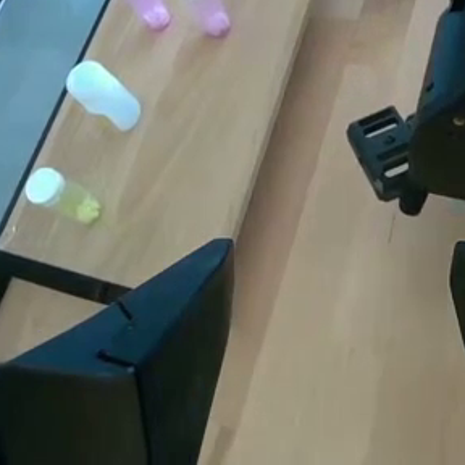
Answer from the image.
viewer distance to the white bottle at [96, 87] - 39 centimeters
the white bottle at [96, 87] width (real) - 3 centimeters
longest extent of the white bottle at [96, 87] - 7 centimeters
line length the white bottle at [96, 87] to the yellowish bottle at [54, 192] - 9 centimeters
